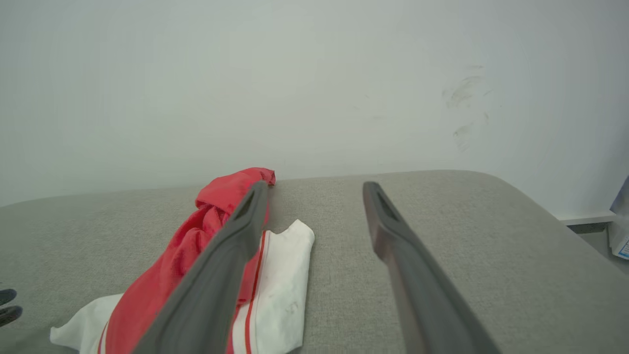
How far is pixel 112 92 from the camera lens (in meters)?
0.548

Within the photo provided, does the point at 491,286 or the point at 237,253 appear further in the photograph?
the point at 491,286

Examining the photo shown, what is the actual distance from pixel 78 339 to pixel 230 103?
46.9cm

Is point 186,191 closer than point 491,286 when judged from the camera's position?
No

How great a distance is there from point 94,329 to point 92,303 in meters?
0.033

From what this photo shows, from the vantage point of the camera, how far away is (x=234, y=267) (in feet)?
0.243

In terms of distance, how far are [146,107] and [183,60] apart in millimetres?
155

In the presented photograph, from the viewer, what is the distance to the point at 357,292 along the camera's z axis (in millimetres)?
233

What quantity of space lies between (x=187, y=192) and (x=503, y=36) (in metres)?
0.698

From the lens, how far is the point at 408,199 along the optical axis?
14.42 inches

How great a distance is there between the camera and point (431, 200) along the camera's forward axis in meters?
0.361

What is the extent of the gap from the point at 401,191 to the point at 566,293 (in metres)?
0.220

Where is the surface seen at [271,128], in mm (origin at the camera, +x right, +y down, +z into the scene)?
(-102, -112, 576)

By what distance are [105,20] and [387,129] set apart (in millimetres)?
658

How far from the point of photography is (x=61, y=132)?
597 millimetres

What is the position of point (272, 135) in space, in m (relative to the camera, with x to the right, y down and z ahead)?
(-0.100, -0.095, 0.584)

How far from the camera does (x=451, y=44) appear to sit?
48.2cm

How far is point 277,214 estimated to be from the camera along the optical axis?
354 millimetres

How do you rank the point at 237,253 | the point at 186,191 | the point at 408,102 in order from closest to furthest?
1. the point at 237,253
2. the point at 186,191
3. the point at 408,102

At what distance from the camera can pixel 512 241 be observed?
278mm

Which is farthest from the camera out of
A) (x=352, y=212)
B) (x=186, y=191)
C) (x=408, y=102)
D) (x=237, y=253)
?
(x=408, y=102)

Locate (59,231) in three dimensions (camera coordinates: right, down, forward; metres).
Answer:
(-0.408, 0.091, 0.364)

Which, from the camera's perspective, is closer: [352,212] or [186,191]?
[352,212]
